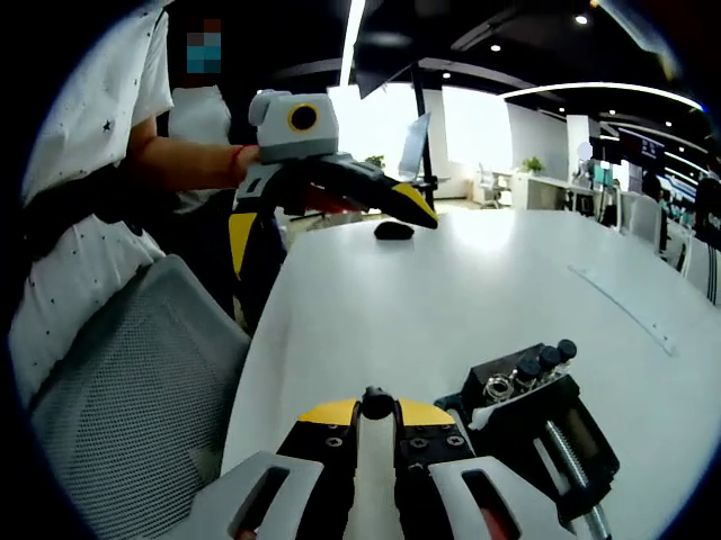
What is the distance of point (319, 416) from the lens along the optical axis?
0.277 feet

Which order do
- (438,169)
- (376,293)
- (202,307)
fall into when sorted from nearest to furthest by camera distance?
1. (202,307)
2. (376,293)
3. (438,169)

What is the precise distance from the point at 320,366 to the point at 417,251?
326 mm

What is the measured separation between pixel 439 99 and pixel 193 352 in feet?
17.303

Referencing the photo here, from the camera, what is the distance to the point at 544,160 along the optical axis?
4012 mm

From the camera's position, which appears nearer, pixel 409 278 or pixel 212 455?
pixel 212 455

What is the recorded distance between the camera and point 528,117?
3.619 meters

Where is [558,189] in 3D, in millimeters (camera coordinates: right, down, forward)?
(3186, -1675, 2897)

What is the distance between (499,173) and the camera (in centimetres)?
352.9

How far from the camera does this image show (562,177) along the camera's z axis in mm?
4145

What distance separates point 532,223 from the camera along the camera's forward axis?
2.070 feet

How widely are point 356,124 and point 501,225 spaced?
3977mm

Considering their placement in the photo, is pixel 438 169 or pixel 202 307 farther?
pixel 438 169

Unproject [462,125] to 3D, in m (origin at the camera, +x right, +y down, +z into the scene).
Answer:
(1.846, -3.287, 3.771)

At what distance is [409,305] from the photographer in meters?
0.325

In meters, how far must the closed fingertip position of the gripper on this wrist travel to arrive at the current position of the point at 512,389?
0.096

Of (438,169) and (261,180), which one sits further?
(438,169)

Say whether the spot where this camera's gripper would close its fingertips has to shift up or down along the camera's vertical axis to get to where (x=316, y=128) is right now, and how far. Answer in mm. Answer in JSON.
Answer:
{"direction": "up", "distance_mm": 209}

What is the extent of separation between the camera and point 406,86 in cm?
315.3

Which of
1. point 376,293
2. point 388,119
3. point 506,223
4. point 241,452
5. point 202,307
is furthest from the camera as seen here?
point 388,119

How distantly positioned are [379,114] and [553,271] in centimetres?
430.5

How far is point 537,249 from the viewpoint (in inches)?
17.83

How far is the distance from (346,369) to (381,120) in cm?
443.6

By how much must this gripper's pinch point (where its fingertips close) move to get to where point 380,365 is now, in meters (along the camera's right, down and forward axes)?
(0.005, 0.019, 0.114)

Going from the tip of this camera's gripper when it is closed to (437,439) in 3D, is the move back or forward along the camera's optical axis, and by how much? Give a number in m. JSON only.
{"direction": "back", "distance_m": 0.054}

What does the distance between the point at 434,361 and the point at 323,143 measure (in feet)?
0.803

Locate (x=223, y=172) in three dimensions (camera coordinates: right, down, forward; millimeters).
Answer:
(-197, -154, 249)
